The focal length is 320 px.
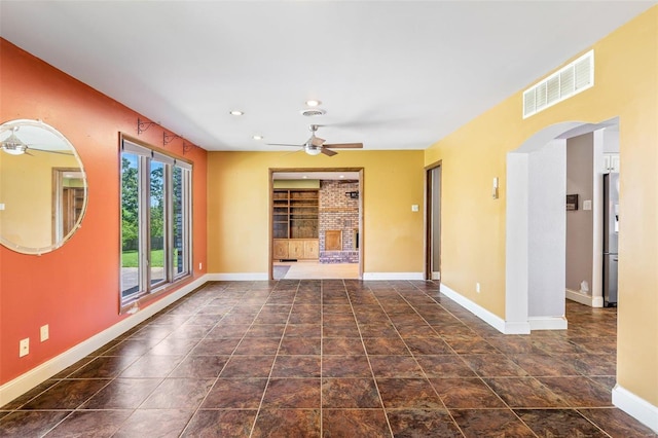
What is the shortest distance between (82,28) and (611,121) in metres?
3.83

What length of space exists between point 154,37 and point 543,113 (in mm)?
3238

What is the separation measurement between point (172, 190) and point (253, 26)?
360cm

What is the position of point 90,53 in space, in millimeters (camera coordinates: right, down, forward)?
(-1824, -1265, 2477)

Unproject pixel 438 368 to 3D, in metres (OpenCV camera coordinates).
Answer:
(0.93, 1.28, 2.75)

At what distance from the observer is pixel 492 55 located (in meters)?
2.51

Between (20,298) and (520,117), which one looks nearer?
(20,298)

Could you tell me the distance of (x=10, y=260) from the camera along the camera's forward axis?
7.57 ft

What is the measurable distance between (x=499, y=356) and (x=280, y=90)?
3.29 meters

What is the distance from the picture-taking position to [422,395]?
7.70 feet

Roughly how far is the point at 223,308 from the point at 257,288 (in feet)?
4.12

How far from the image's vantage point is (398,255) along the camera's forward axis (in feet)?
21.1

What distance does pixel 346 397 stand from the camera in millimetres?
2320

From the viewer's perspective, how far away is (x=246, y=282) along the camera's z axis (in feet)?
20.6

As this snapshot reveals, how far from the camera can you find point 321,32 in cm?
219

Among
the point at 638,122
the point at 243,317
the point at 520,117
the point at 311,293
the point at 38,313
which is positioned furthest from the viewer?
the point at 311,293

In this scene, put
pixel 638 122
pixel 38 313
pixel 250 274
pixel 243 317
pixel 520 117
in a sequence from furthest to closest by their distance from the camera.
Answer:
1. pixel 250 274
2. pixel 243 317
3. pixel 520 117
4. pixel 38 313
5. pixel 638 122

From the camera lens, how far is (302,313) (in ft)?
14.2

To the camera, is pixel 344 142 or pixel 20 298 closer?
pixel 20 298

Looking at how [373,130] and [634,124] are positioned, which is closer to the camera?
[634,124]

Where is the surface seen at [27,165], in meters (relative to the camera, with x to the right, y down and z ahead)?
(-2.25, -0.40, 2.41)

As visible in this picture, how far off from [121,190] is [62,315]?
1443mm

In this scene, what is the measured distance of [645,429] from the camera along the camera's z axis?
197 centimetres
